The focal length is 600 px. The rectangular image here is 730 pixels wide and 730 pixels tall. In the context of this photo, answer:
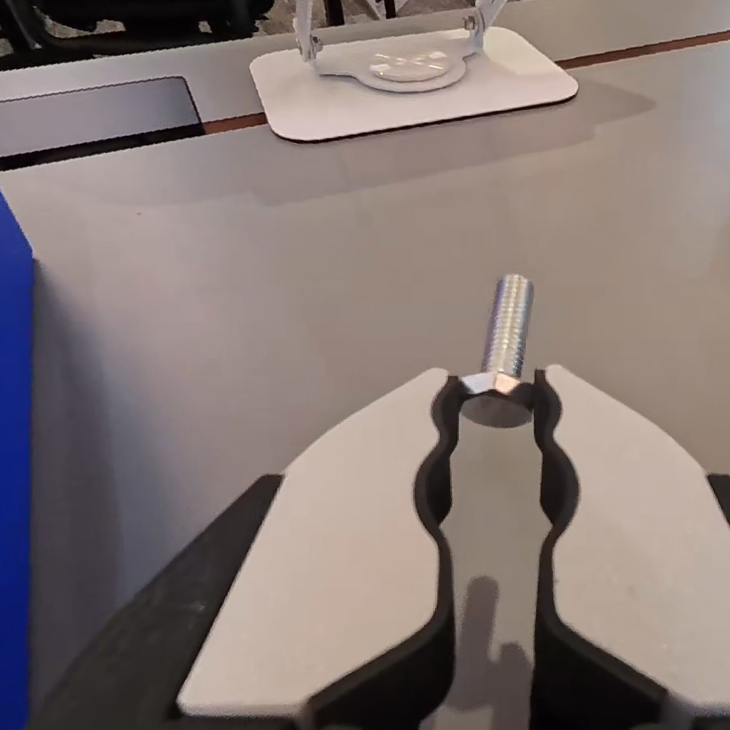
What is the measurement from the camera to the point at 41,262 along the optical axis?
357 mm

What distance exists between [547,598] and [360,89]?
467mm

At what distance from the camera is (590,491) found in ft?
0.27

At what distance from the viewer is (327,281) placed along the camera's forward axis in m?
0.31

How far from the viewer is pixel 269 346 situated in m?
0.28

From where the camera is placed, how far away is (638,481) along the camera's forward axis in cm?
8.4

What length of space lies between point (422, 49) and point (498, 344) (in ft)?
1.42

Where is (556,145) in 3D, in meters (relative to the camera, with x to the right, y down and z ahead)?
(0.129, -0.143, 0.387)

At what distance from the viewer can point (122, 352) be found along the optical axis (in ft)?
0.97

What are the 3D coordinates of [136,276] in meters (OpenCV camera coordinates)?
(-0.106, -0.041, 0.336)

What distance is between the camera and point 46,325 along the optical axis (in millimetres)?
316

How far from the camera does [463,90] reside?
45.5 centimetres

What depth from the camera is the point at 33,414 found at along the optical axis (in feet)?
0.90

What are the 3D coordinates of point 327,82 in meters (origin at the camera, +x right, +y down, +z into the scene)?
(-0.019, -0.208, 0.487)
